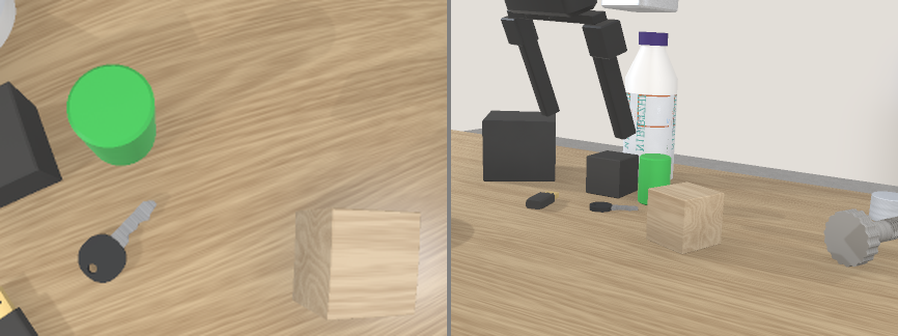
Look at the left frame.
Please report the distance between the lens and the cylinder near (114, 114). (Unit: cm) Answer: The camera is 12.1 cm from the cylinder near (114, 114).
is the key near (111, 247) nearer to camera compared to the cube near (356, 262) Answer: No
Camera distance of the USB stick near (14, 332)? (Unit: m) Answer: 0.135 m, roughly.
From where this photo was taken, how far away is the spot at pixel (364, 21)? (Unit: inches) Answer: I'd estimate 7.5 in.
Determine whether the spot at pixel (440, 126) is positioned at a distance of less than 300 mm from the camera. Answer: Yes
